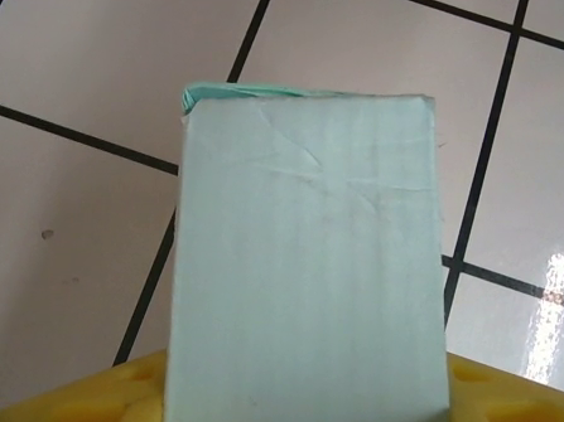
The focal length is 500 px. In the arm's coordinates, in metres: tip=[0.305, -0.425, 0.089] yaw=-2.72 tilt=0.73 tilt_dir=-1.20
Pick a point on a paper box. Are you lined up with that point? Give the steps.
Paper box: pixel (305, 268)
Spot straight below the gripper: (297, 377)
Gap right in the image ≈ 0.000 m
Gap up in the image ≈ 0.017 m
Image right, in the arm's axes = (cos(yaw), sin(yaw)) = (cos(-2.72), sin(-2.72)) = (-0.912, -0.409)
Image up, in the arm's axes = (-sin(yaw), cos(yaw)) = (0.409, -0.912)
Move = gap right × image right + gap up × image up = 0.000 × (-0.912, -0.409) + 0.017 × (0.409, -0.912) = (0.007, -0.016) m
Target = tip + move = (0.305, -0.425) + (0.007, -0.016) = (0.312, -0.441) m
Distance to move = √(0.007² + (-0.016)²) = 0.017 m
Lined up (within 0.02 m)? 0.017 < 0.02, so yes
